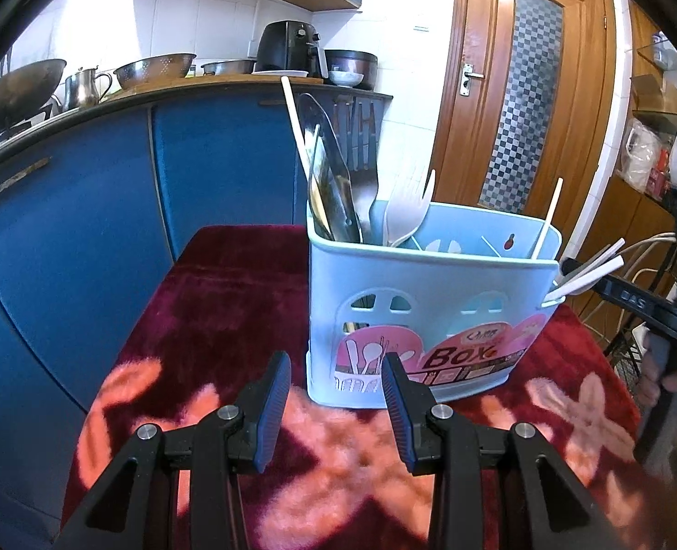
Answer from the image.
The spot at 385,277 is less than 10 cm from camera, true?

no

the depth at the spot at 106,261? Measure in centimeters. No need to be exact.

Approximately 39 cm.

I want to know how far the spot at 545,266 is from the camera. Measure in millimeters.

That's 129 mm.

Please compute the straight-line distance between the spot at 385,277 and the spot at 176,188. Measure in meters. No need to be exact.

That's roughly 0.53 m.

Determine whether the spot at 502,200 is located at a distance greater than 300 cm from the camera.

no

